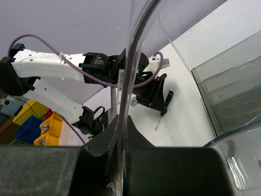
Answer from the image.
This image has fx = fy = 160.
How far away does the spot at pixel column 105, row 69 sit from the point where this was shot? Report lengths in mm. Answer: around 407 millimeters
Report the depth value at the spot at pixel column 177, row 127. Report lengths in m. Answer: around 0.485 meters
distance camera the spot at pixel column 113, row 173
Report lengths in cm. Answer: around 6.5 centimeters
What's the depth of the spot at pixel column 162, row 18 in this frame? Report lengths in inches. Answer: around 28.0 inches
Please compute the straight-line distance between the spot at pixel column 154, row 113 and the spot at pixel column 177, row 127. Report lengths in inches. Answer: around 4.4 inches
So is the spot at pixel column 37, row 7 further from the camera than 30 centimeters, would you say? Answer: yep
